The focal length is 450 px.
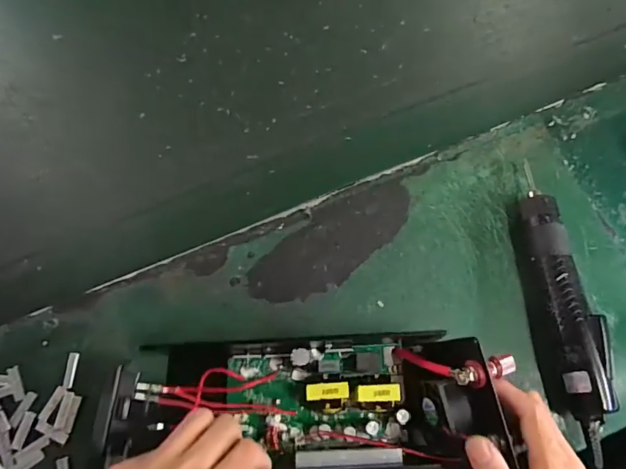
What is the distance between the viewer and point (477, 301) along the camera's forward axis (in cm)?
40.8

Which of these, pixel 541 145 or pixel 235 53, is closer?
pixel 541 145

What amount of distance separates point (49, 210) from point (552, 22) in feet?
2.017

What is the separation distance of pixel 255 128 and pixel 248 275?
16.8 centimetres

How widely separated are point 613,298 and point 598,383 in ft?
0.322

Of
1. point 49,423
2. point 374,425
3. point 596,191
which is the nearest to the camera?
point 374,425

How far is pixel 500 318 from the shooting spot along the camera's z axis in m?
0.399

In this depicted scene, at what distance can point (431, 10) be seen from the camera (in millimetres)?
546

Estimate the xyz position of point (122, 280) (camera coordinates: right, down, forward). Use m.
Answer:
(-0.180, 0.044, 0.442)

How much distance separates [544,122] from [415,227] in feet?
0.614

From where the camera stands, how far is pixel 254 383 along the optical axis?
0.386m

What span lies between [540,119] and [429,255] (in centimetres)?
19.9

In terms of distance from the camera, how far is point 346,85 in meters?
0.512

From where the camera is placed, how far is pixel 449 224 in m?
0.437

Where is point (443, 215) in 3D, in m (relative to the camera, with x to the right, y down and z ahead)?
(0.130, -0.019, 0.440)

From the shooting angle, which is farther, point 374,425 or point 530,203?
point 530,203

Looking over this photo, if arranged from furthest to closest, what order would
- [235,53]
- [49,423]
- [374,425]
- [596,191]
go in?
[235,53]
[596,191]
[49,423]
[374,425]

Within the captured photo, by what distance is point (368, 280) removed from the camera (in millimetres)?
422

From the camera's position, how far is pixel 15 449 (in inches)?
15.17

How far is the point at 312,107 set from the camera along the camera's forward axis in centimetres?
50.6

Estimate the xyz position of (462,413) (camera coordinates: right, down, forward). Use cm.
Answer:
(10.9, 13.0, 31.3)

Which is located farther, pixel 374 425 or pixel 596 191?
pixel 596 191

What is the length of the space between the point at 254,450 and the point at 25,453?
0.223m
